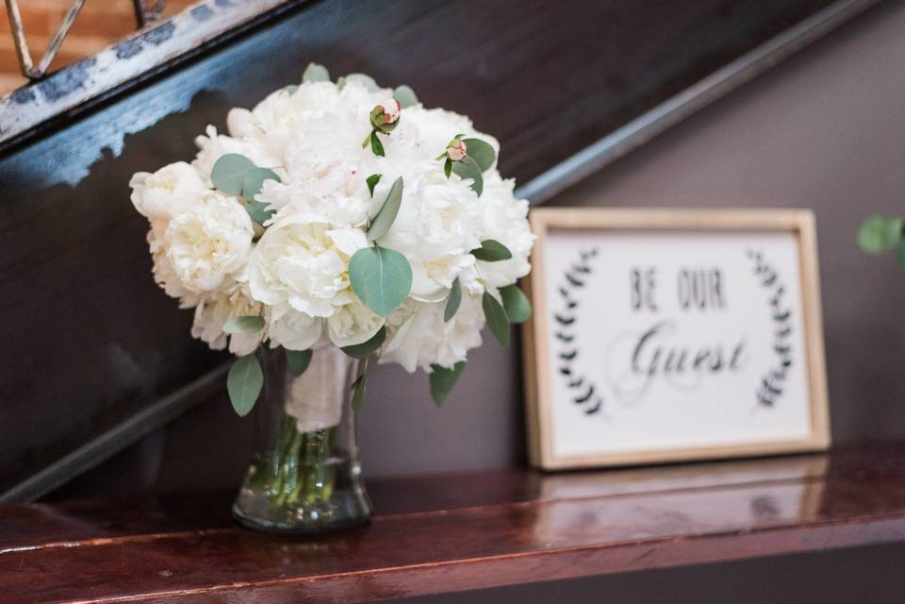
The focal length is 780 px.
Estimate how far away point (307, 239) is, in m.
0.648
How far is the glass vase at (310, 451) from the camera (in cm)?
73.4
